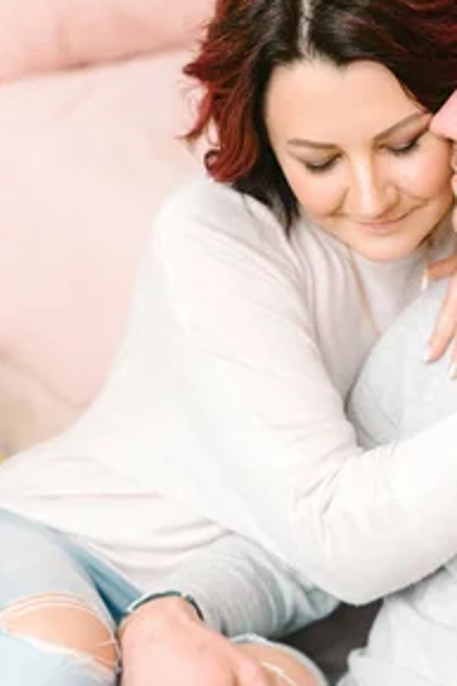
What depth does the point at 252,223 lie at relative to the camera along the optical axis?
5.13ft

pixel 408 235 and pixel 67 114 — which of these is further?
pixel 67 114

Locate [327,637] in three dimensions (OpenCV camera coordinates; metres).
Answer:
(0.09, 0.28, 1.72)

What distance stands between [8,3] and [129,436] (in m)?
1.04

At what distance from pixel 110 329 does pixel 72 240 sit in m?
0.13

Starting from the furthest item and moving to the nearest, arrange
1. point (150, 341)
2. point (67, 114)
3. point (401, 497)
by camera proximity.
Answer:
point (67, 114)
point (150, 341)
point (401, 497)

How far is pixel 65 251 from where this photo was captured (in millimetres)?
2210

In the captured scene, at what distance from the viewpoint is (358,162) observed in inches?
57.8

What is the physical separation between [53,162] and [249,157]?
2.59 feet

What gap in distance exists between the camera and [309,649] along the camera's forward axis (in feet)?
5.66

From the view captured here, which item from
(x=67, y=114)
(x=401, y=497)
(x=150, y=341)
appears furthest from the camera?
(x=67, y=114)

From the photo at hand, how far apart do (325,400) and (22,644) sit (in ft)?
1.02

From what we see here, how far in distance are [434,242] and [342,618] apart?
0.37 meters

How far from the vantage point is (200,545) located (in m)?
1.57

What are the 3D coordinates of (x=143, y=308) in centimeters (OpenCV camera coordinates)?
(-7, -3, 161)

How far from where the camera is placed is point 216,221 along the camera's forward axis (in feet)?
5.05

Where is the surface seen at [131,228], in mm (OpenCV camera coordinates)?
(-114, -135, 2170)

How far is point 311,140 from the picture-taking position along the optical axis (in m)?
1.47

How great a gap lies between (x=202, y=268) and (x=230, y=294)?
1.4 inches

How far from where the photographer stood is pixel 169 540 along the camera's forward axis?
1567 millimetres

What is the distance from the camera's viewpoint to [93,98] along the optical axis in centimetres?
239

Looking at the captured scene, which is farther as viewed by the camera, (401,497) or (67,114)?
(67,114)
